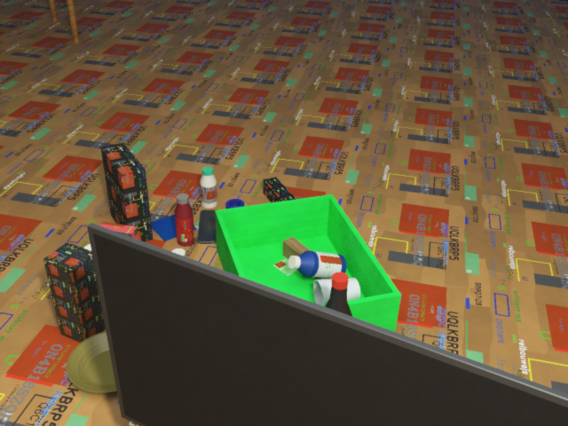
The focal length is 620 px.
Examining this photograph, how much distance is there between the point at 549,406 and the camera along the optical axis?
574mm

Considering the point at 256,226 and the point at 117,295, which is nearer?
the point at 117,295

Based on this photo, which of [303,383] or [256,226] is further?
[256,226]

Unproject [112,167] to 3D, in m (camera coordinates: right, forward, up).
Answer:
(-0.418, 1.514, 0.111)

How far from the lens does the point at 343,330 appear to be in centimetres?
65.2

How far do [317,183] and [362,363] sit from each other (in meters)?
1.216

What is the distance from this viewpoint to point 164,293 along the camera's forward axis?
0.766 m

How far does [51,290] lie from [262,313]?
0.690 meters

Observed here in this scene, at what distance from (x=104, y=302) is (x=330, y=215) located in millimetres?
822

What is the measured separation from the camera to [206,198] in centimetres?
170.7

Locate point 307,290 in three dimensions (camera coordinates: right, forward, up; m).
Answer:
(0.054, 1.433, -0.179)

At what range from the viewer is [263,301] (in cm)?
68.9

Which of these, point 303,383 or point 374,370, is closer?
point 374,370

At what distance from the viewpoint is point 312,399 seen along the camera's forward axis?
2.396 ft

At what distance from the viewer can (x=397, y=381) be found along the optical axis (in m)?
0.651

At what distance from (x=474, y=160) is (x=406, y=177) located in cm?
26.9

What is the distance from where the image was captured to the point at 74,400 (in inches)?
45.55
